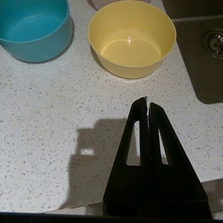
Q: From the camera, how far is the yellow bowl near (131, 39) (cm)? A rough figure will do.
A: 34 centimeters
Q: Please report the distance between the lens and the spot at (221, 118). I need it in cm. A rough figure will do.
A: 28 centimeters
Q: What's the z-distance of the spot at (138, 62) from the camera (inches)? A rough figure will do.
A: 12 inches
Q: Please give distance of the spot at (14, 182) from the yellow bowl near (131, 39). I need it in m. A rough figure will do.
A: 0.27 meters
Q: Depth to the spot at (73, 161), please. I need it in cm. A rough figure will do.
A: 26 centimeters
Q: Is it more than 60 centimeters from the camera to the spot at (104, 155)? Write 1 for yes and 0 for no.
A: 0
